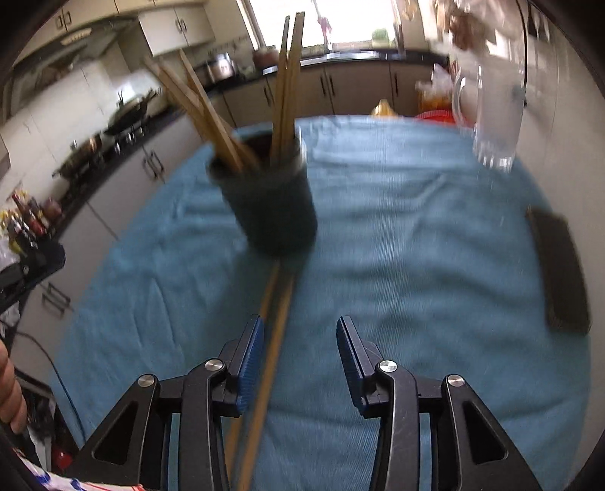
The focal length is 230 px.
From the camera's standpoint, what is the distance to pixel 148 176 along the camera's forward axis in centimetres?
91.9

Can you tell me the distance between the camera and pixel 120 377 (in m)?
0.174

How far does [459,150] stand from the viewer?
276 millimetres

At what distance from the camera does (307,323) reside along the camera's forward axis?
0.585 feet

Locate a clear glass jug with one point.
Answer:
(495, 124)

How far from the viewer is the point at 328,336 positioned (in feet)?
0.550

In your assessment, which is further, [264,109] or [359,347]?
[264,109]

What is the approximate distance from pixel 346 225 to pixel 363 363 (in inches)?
6.55

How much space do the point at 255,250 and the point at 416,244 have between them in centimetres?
15.9

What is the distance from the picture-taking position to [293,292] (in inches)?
7.80

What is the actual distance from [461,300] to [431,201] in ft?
0.403

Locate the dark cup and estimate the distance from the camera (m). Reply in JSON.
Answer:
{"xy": [271, 203], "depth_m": 0.175}

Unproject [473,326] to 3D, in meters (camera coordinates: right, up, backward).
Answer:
(0.136, -0.051, -0.138)

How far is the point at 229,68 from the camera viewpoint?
1.165 m

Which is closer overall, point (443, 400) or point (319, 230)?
point (443, 400)

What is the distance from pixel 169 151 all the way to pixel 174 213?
0.981 metres

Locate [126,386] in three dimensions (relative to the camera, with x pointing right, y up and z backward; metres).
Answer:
(-0.181, -0.132, -0.167)

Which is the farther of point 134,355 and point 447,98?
point 447,98

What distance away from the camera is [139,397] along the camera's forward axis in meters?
0.054
